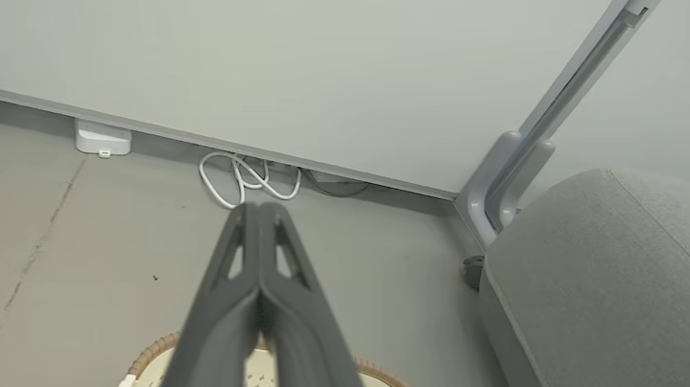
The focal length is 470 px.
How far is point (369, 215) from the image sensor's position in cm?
95.2

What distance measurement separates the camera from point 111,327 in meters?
0.55

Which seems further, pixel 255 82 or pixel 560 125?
pixel 560 125

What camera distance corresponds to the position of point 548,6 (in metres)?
0.76

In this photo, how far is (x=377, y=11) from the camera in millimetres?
716

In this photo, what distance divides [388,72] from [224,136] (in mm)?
301

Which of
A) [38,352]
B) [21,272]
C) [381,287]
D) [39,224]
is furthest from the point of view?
[381,287]

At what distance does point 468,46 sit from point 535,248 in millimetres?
335

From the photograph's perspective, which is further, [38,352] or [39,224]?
[39,224]

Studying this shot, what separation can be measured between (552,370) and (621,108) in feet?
1.81

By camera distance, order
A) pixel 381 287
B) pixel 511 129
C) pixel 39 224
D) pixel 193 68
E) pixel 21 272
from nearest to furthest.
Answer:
1. pixel 21 272
2. pixel 39 224
3. pixel 193 68
4. pixel 381 287
5. pixel 511 129

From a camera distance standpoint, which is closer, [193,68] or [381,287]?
[193,68]

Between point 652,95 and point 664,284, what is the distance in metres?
0.53

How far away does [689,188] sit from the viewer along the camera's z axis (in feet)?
2.12

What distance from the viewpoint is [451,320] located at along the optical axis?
2.666ft

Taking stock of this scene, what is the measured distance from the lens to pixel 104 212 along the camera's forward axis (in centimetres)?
67.4

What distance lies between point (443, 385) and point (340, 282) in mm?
211

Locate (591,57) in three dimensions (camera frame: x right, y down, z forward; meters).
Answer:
(0.412, -0.230, 0.843)

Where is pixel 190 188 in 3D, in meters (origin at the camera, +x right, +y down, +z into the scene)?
(-0.271, -0.009, 0.796)

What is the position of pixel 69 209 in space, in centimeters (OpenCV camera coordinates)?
(-41.2, 2.5, 64.9)

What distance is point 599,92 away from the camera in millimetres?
890

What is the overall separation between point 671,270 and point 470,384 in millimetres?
321

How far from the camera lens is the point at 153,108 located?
74.7 cm
